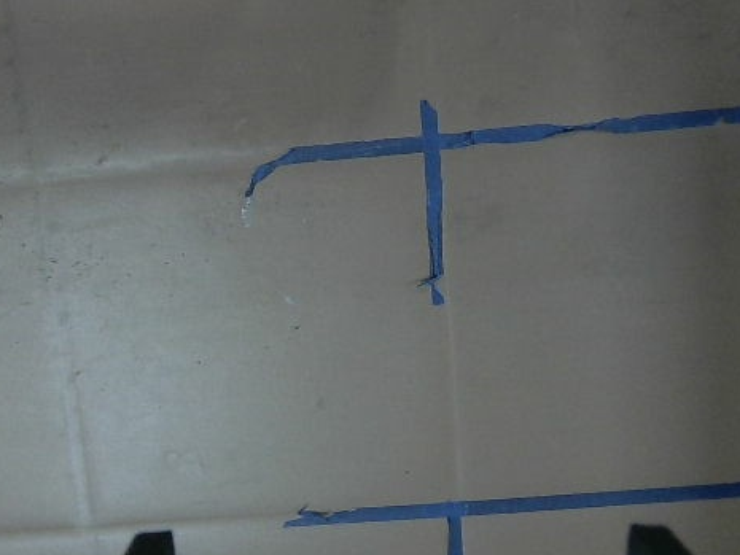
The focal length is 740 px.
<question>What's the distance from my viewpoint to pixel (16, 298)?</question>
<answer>47.5 cm</answer>
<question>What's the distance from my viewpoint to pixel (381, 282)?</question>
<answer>47.3 cm</answer>
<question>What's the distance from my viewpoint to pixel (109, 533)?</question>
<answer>49.8 cm</answer>
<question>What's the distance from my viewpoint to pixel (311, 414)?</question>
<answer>48.6 cm</answer>
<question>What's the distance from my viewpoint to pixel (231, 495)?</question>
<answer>49.4 cm</answer>
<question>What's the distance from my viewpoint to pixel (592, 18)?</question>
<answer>45.0 cm</answer>
